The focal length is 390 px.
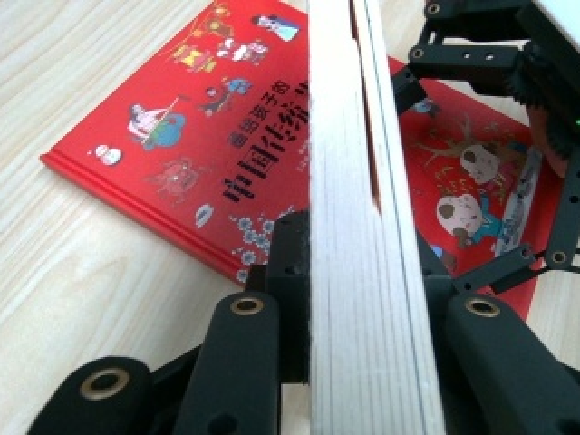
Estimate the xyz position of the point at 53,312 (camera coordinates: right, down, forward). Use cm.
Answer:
(-10.5, 4.3, 17.9)

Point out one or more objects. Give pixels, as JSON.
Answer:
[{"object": "book", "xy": [361, 182]}]

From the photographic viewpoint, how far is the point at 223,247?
0.617 feet

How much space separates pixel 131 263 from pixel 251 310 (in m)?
0.135

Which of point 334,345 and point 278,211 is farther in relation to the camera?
point 278,211

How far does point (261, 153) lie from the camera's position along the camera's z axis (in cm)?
21.1

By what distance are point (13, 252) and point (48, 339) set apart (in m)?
0.046

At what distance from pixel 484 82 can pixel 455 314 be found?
0.495 feet

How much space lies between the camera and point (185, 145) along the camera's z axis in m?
0.209

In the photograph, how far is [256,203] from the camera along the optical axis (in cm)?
19.9

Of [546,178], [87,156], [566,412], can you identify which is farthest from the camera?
[546,178]

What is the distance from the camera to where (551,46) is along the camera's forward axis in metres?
0.123

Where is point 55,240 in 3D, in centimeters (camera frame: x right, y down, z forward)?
(-11.2, 1.1, 19.3)

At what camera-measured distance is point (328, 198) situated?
0.080 m

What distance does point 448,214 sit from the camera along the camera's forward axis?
20.6 centimetres

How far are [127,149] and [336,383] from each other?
0.180m

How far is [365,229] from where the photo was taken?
0.251ft

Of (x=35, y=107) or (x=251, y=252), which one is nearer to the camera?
(x=251, y=252)
